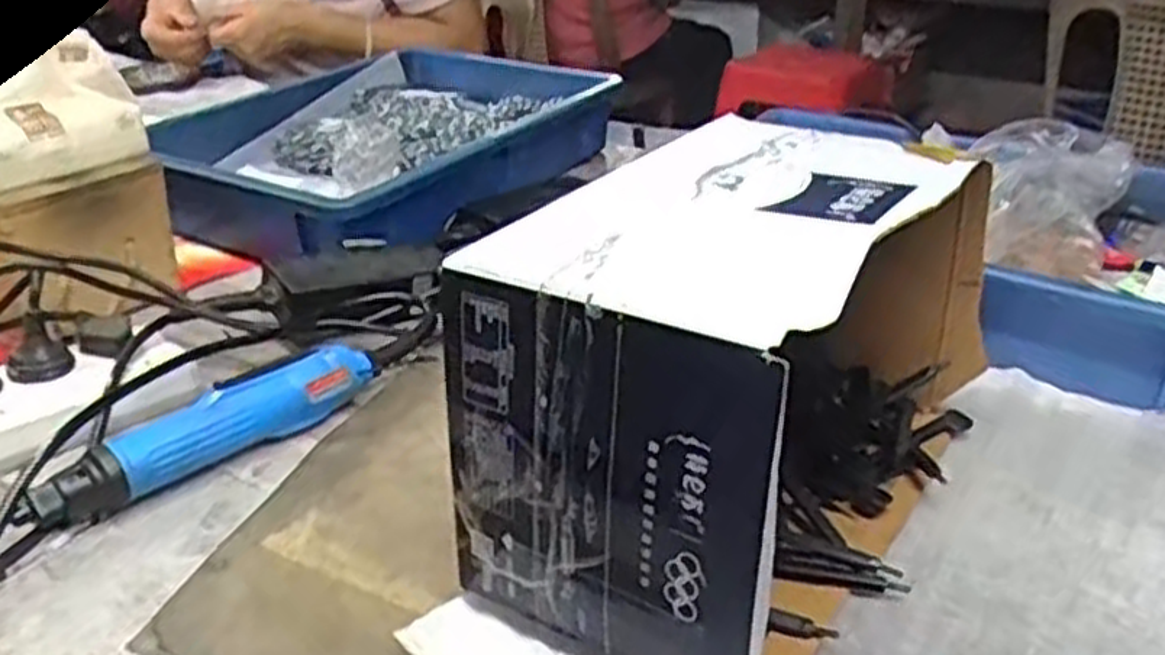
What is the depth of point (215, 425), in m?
0.564
